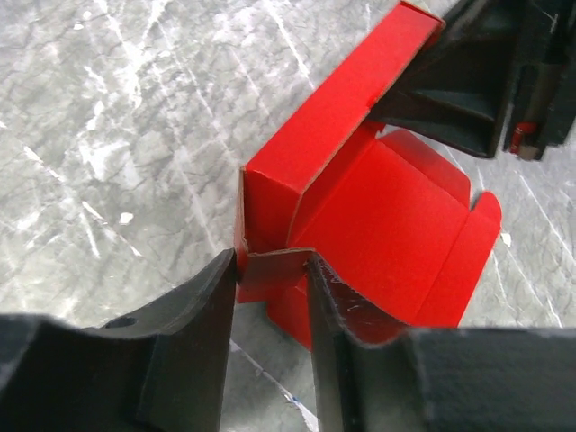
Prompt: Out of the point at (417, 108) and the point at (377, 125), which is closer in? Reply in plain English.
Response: The point at (417, 108) sits closer.

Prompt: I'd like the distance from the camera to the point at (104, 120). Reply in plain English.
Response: The point at (104, 120) sits about 7.5 inches away.

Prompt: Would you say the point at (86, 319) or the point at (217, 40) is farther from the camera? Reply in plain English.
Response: The more distant is the point at (217, 40).

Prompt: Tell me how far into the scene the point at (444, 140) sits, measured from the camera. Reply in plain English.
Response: Estimated at 7.4 inches.

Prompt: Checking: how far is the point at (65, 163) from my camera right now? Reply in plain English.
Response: It's roughly 7.0 inches from the lens.

